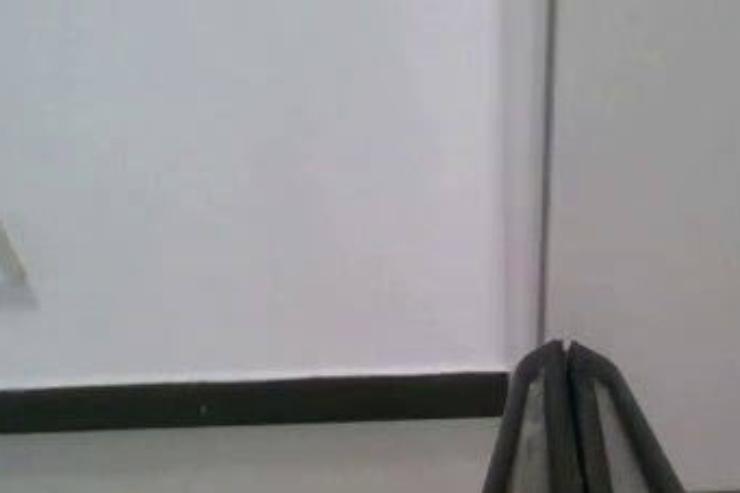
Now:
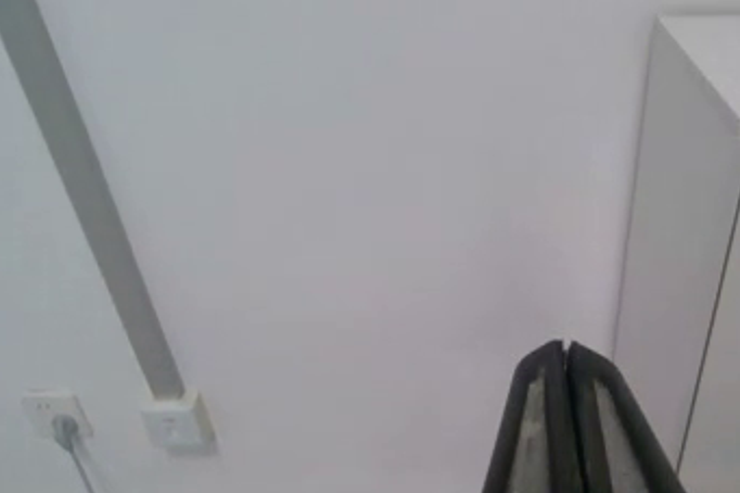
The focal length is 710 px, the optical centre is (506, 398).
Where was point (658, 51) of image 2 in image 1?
out of view
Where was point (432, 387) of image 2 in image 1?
[281, 204]
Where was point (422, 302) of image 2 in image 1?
[249, 73]
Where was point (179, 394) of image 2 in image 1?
out of view
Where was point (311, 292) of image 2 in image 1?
[106, 55]
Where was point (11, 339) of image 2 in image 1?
out of view
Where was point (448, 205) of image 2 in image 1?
out of view
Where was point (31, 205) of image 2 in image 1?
out of view
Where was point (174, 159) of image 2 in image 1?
out of view
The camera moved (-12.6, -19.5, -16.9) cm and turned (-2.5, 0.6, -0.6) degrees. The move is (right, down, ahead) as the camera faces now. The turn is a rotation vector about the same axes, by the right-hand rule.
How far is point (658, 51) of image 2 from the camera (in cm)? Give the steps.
Same point in image 1: out of view, so can't triangulate
Depth by eye ≈ 55.7 cm
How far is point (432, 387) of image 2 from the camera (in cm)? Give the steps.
Same point in image 1: (281, 204)
Lens distortion: small
Without the rotation = (281, 204) rotated by (2.5, -0.6, 0.6) degrees = (272, 167)
Shift in y = 167 − 387 = -220 px
Pixels from centre = 167 − 398 = -231 px
Depth = (focal length × move down − pixels from centre × move ahead) ÷ shift = (710 × (-19.5) − (-231) × (-16.9)) ÷ (-220) = (-13845 − 3903.9) ÷ (-220) = -17748.9 ÷ (-220) = 80.7 cm
